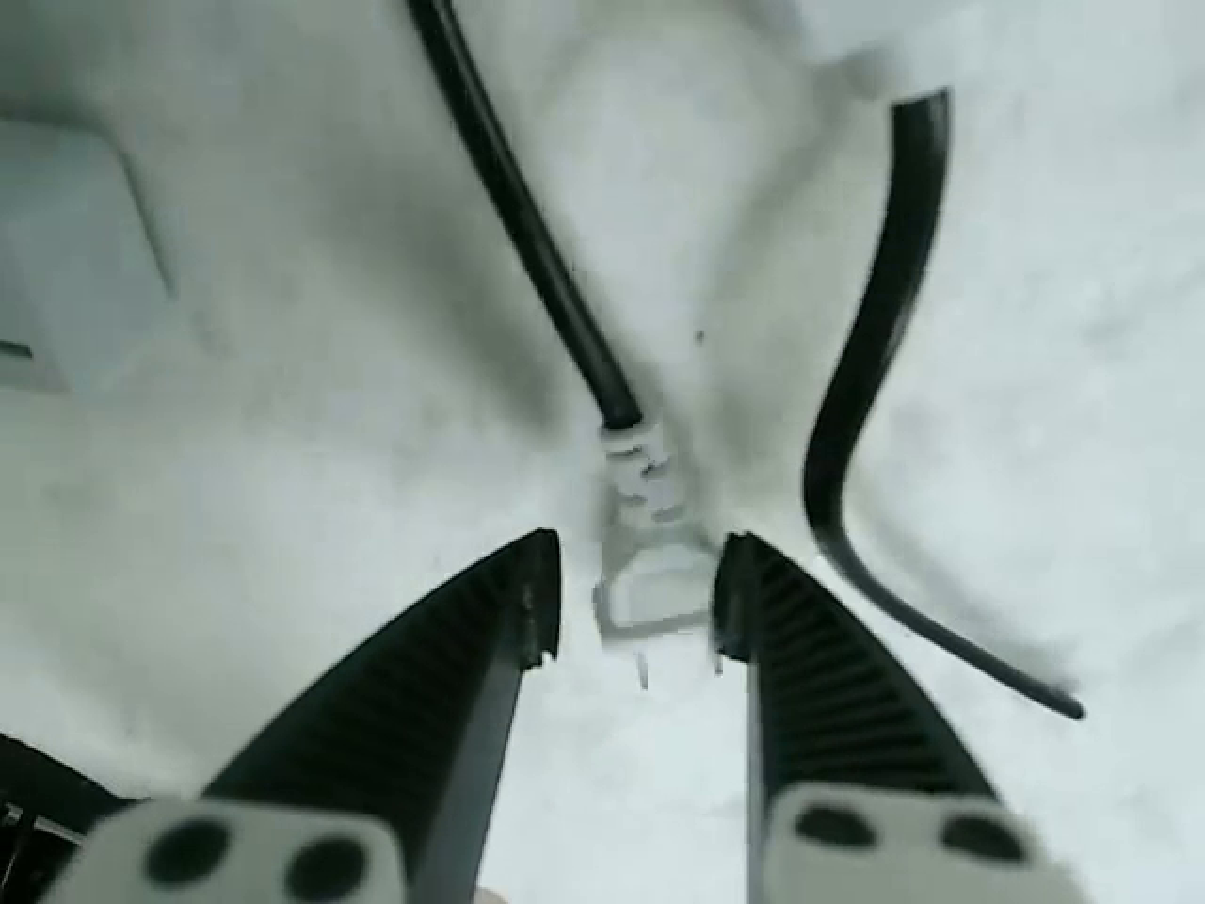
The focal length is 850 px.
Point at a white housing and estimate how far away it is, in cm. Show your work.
Position in the image: (66, 264)
Edges: (84, 129), (84, 392)
Apparent size = 392 - 129 = 263 px
Real size ≈ 3.2 cm
Depth = focal length · real size / apparent size = 850 · 3.2 / 263 = 10.3 cm
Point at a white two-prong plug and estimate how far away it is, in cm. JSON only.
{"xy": [654, 567], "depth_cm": 12.8}
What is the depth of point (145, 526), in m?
0.16
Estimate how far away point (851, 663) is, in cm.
10.0
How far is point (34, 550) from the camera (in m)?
0.17
